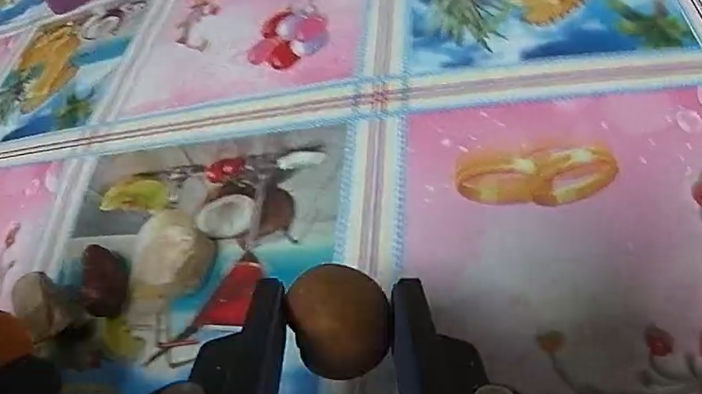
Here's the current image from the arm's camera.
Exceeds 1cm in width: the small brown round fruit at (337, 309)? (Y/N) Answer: Y.
